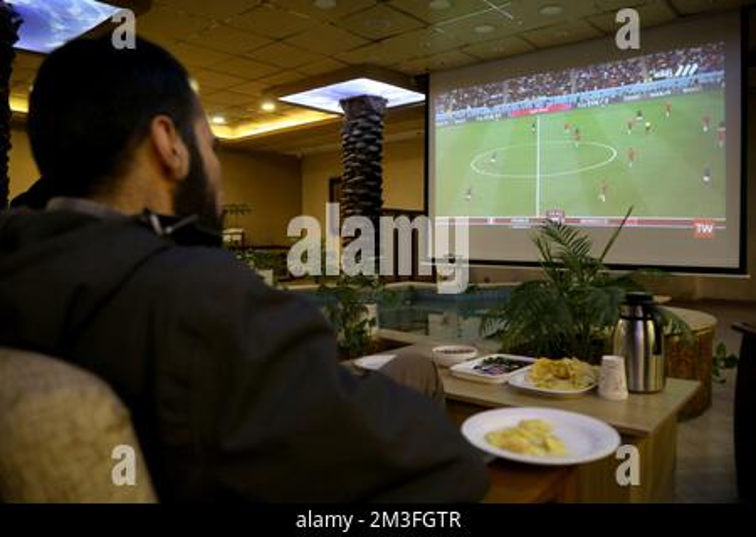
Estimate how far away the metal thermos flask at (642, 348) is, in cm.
153.4
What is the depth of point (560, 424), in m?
1.10
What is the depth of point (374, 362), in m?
1.75
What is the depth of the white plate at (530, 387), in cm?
147.8
